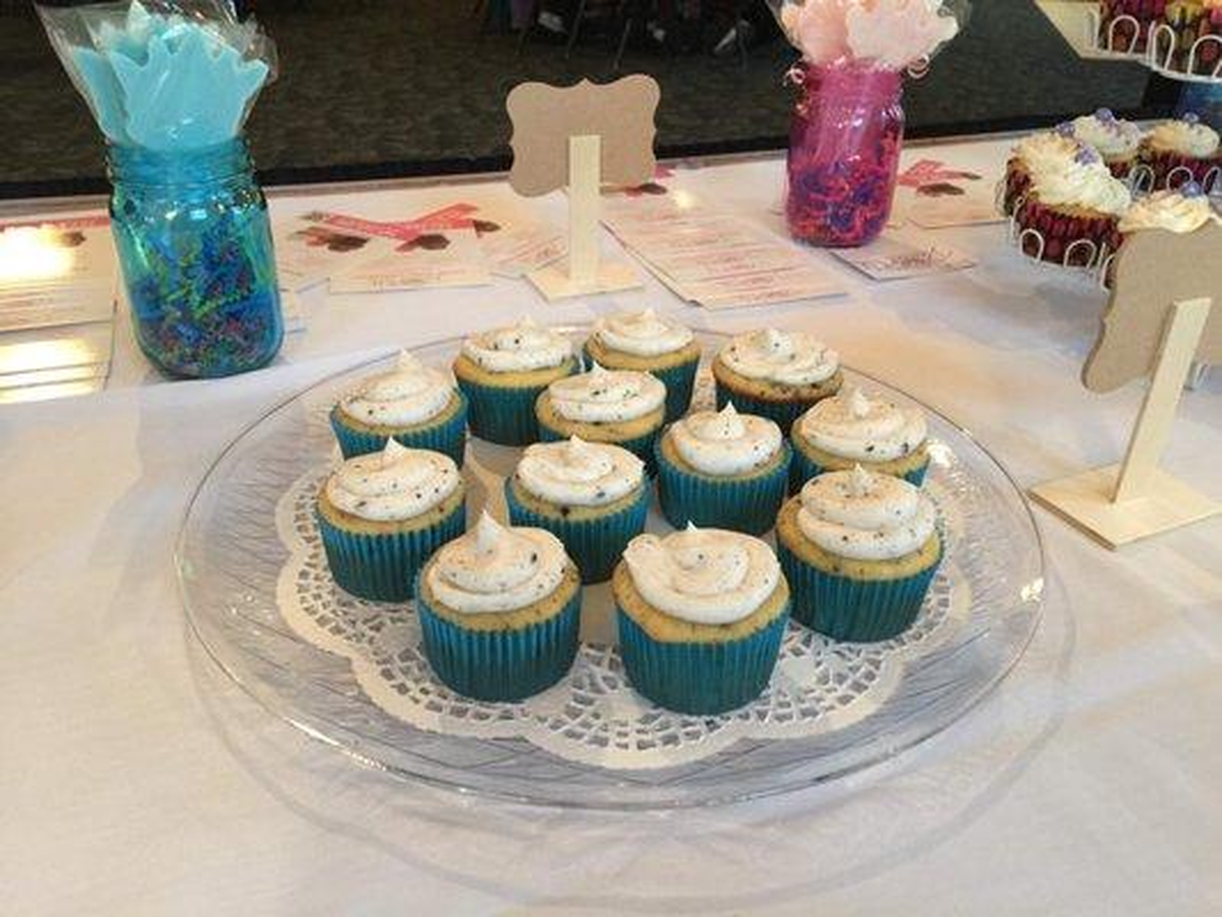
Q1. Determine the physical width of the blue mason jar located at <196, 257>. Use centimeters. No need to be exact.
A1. 8 cm

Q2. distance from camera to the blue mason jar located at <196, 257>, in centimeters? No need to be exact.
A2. 84 cm

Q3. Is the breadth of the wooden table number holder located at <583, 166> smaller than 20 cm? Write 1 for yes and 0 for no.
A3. 1

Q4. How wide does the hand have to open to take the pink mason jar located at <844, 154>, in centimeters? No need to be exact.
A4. 7 cm

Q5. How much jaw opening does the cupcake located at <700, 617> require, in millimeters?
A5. 67 mm

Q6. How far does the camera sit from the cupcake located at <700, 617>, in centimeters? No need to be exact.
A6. 65 cm

